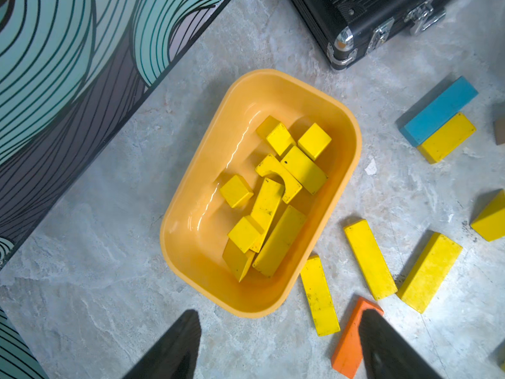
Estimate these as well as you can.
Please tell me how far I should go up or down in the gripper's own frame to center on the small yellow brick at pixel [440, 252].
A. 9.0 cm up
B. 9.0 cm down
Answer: B
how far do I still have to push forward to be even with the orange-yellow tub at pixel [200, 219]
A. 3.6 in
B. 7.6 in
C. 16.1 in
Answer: B
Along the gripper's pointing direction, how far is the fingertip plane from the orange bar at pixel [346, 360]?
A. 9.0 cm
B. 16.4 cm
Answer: A
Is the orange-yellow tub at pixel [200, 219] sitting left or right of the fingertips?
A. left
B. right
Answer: A
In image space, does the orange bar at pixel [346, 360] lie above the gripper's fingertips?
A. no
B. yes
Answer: A
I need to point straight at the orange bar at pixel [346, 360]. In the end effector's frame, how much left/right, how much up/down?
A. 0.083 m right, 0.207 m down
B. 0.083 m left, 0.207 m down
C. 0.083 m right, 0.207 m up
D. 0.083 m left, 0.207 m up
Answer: A
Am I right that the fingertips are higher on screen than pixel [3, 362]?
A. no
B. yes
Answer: B
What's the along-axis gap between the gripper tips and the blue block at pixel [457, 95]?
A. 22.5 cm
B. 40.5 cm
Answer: A
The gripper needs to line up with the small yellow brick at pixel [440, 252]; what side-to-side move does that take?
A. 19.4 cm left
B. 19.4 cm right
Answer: B
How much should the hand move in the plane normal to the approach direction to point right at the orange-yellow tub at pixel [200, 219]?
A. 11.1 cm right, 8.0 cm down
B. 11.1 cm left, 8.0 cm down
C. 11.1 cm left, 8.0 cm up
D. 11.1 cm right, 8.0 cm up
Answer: B
